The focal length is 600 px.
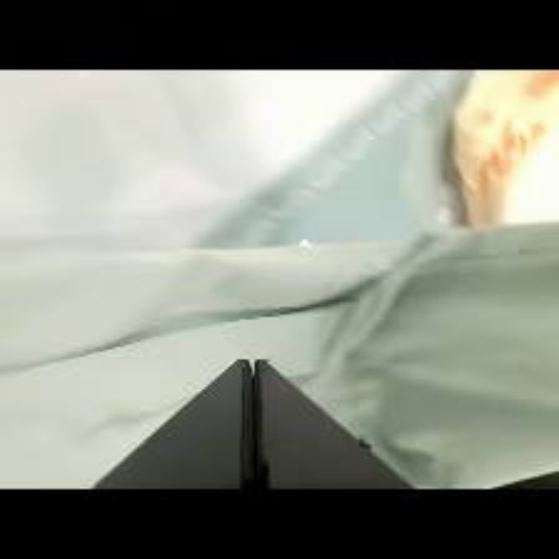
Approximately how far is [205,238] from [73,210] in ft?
0.229

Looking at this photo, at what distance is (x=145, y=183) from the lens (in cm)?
25.9

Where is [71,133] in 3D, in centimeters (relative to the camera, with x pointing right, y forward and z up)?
(-7.2, 22.9, 6.0)

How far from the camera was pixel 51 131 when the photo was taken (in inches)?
8.79

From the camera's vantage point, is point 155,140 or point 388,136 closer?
point 155,140

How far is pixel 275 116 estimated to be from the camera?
304mm

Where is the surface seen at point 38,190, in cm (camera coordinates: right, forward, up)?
(-8.4, 22.6, 3.7)

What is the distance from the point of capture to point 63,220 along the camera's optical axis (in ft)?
0.778

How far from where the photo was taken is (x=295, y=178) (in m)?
0.325

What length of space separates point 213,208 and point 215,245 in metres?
0.019

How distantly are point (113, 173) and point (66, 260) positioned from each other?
0.041 metres

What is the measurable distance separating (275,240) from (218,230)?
0.138 feet

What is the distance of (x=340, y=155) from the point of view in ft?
1.145

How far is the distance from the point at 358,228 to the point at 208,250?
12.0cm

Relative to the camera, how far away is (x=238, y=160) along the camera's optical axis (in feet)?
0.962

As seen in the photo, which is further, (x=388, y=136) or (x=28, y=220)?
(x=388, y=136)

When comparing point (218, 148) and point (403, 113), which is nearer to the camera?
point (218, 148)

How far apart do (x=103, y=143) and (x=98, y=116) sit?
1.1cm

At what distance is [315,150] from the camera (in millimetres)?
332

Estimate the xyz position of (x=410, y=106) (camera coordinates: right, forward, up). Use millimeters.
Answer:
(98, 391, 120)

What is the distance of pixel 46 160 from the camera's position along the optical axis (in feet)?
0.739
